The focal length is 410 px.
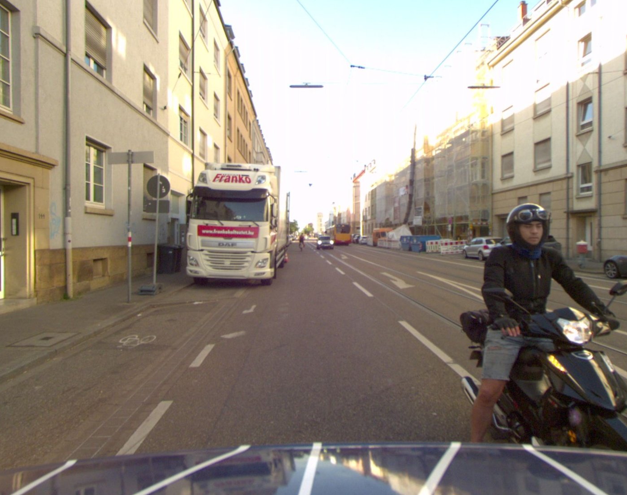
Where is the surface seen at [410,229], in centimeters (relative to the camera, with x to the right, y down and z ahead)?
(1309, -250, 5486)

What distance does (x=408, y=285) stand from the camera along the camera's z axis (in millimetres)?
12825

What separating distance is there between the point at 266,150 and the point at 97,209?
54141 millimetres

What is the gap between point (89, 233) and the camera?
10304mm

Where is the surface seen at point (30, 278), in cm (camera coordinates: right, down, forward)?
(-552, 60, 807)

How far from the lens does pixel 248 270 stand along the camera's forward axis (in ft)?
37.8

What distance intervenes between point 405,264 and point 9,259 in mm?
17597

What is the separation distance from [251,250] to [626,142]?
17.9 meters

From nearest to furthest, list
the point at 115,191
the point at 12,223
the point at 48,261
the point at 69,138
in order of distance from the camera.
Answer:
the point at 12,223 → the point at 48,261 → the point at 69,138 → the point at 115,191

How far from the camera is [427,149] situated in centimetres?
4513

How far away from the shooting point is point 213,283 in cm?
1413

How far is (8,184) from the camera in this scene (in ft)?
24.2

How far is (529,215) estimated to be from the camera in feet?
85.6

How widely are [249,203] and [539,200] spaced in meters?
20.6

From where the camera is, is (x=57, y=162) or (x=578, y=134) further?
(x=578, y=134)

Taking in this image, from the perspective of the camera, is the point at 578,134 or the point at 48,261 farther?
the point at 578,134

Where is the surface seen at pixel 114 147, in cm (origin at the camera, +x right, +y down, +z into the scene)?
(-560, -280, 1150)

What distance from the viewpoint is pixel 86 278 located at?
398 inches

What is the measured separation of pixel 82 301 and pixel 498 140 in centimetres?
2946

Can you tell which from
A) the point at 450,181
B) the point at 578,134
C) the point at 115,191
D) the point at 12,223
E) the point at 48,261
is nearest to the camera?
the point at 12,223

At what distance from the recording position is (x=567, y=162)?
2235cm

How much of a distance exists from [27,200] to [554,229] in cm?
2499

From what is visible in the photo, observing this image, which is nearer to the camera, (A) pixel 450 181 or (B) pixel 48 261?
(B) pixel 48 261
